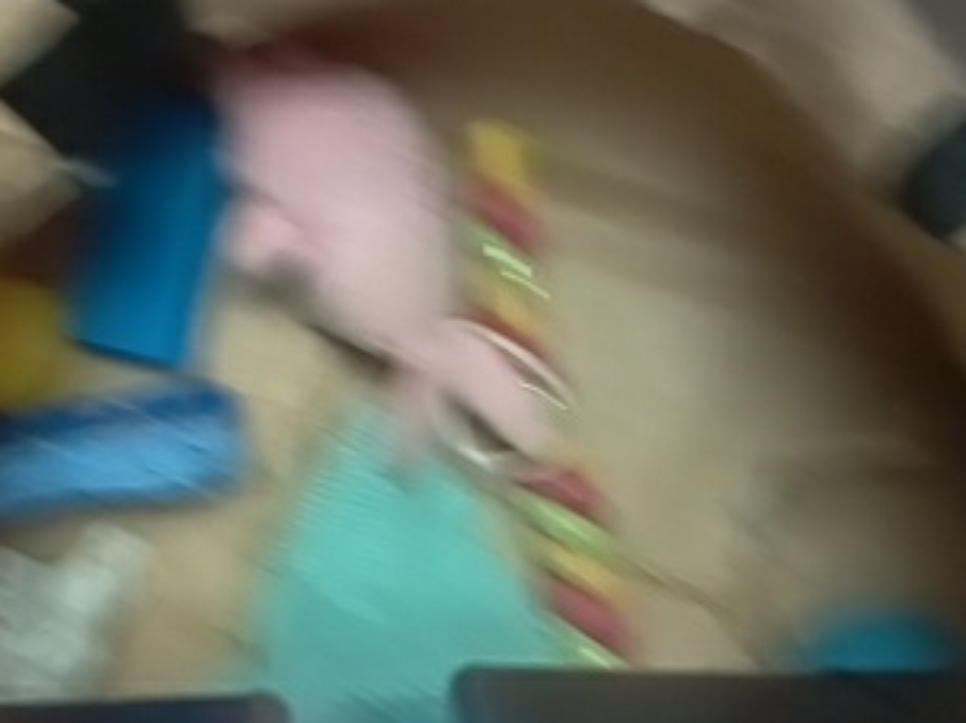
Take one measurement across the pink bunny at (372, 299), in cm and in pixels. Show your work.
True size ≈ 9.7 cm
Edge pixels: (268, 57), (429, 430)
Apparent size = √((429 - 268)² + (430 - 57)²) = 406 px
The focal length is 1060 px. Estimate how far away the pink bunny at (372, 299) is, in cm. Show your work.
Depth = focal length × true size / apparent size = 1060 × 9.7 / 406 = 25.3 cm
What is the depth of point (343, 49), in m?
0.25
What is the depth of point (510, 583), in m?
0.25
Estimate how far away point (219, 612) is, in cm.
25.4
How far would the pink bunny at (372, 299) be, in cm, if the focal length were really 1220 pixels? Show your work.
Depth = focal length × true size / apparent size = 1220 × 9.7 / 406 = 29.1 cm
